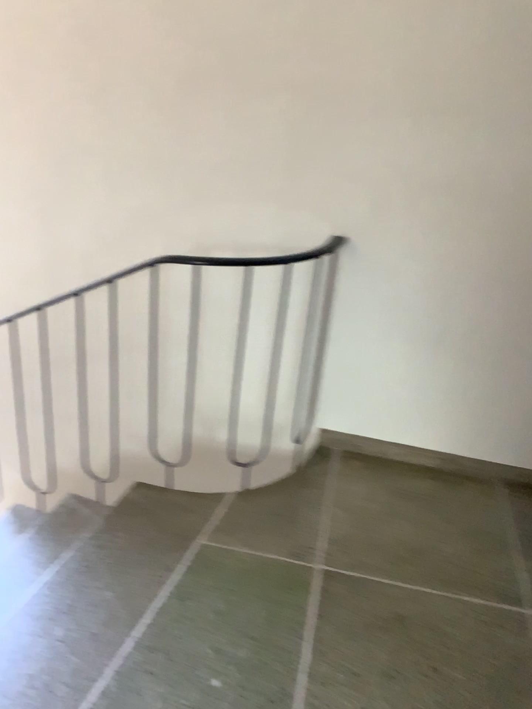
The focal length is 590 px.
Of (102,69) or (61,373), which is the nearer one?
(102,69)

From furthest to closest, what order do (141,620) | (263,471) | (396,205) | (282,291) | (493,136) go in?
(263,471) > (282,291) > (396,205) > (493,136) > (141,620)

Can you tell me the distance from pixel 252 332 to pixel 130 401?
706mm

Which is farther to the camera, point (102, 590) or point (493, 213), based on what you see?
point (493, 213)

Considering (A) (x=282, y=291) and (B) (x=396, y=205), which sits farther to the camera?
(A) (x=282, y=291)

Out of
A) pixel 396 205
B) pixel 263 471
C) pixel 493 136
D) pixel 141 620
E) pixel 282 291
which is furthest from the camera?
pixel 263 471

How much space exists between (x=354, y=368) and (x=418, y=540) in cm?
70

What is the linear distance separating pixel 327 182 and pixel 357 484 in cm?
117

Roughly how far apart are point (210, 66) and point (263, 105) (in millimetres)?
222

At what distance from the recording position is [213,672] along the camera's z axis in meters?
1.58

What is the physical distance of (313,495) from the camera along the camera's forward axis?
227 centimetres

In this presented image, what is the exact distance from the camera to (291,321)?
238 cm

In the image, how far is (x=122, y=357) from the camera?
260 cm

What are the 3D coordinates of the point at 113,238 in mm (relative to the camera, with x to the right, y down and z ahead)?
(-614, -441, 2408)

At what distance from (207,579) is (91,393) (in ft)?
3.84

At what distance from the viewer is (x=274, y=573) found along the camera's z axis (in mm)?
1929

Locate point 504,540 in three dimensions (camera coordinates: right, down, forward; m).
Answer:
(0.86, 0.69, 2.13)

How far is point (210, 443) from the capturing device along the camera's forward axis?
2.72m

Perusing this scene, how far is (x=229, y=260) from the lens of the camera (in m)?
1.98

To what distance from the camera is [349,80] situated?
1975mm

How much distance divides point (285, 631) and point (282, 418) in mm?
1000

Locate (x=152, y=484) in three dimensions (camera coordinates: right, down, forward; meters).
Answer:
(-0.46, 0.57, 2.44)

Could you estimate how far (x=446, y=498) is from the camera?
7.58 ft
